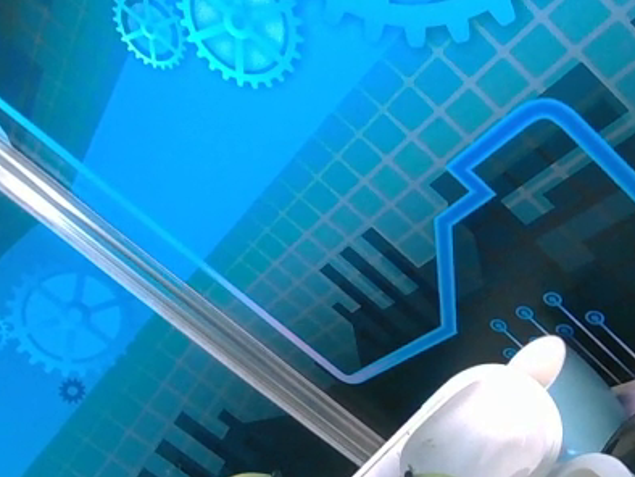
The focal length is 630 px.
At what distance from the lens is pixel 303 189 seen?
664 mm

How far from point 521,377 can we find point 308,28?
48.6 centimetres

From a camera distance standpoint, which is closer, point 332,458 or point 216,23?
point 216,23

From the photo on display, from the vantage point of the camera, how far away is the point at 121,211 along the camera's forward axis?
2.728 feet

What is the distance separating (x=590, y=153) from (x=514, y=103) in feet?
0.24

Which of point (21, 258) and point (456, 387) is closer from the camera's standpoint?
point (456, 387)

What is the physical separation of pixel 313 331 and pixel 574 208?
1.271 feet

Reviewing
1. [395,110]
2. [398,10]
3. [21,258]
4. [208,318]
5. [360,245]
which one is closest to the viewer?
[398,10]

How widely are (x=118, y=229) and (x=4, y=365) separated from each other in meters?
0.22

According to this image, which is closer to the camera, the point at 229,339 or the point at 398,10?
the point at 398,10

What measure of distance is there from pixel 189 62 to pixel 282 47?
0.360ft

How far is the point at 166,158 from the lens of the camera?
2.388 feet

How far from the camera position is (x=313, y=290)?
76.2cm

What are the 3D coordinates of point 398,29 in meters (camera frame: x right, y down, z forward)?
(0.065, -0.165, 0.509)

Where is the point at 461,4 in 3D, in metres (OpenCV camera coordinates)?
(0.107, -0.173, 0.474)

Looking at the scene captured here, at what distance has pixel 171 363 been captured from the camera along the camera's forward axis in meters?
0.84

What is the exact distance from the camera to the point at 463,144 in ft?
1.80

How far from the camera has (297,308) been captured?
0.80 metres

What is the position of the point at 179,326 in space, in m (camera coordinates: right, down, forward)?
(-0.188, 0.121, 0.863)

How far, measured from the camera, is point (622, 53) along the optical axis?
17.51 inches

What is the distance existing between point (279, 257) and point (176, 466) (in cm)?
29.7

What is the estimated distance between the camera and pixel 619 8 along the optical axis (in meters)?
0.43

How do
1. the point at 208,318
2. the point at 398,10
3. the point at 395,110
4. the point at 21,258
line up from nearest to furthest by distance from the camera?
the point at 398,10 < the point at 395,110 < the point at 21,258 < the point at 208,318
